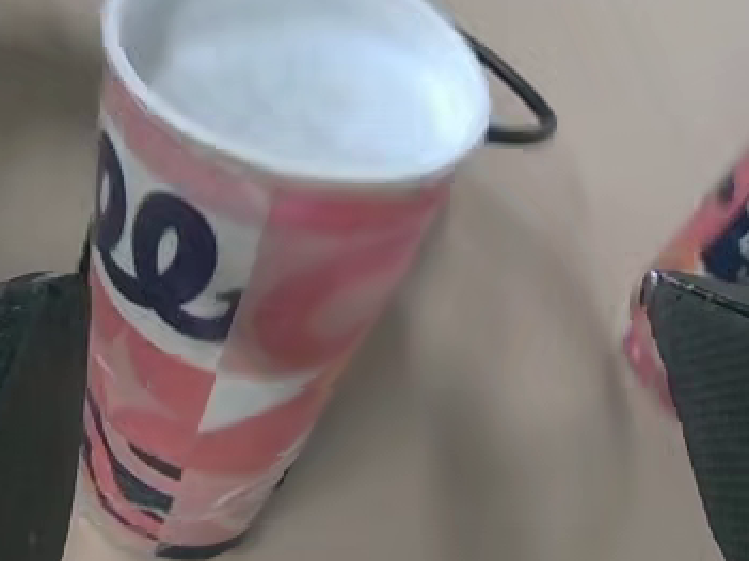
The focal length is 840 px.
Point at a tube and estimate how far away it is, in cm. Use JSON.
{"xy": [261, 261], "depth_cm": 13.8}
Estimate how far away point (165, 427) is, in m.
0.174
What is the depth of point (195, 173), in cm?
12.9
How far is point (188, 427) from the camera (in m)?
0.172
